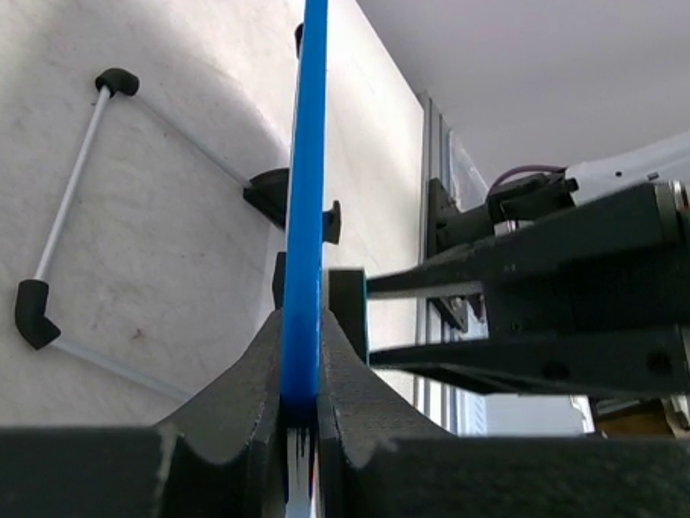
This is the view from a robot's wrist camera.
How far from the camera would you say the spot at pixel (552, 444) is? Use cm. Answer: 3.4 cm
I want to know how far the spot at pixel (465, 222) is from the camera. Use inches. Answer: 25.0 in
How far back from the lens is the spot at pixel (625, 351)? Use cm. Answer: 20.6 cm
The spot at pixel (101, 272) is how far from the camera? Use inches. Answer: 9.8 in
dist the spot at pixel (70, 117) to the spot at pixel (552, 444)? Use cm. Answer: 27.8 cm
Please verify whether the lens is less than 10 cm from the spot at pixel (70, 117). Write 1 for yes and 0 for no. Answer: 0
